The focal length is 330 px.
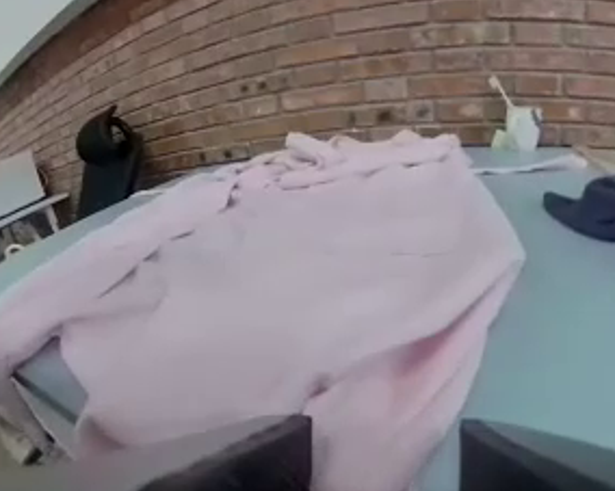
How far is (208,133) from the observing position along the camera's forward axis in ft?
3.401

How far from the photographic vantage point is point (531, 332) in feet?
0.493

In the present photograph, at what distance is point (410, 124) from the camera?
763 millimetres

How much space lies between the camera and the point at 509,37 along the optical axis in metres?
0.576

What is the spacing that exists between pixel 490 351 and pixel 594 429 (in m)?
0.064

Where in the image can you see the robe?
[293,288]

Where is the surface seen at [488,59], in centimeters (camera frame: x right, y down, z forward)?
(39.4, -43.9, 61.8)

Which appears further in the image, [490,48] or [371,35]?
[371,35]

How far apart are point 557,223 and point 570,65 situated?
58.2 centimetres

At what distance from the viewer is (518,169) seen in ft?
1.480

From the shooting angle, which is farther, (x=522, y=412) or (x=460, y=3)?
(x=460, y=3)

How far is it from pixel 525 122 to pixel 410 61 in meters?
0.311

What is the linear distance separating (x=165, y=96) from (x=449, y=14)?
2.963ft

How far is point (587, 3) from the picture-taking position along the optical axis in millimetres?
458

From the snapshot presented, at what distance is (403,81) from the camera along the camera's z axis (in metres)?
0.726

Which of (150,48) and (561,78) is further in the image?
(150,48)

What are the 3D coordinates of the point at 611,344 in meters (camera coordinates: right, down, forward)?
(0.160, 0.054, 0.122)

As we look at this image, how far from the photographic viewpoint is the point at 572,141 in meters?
0.595
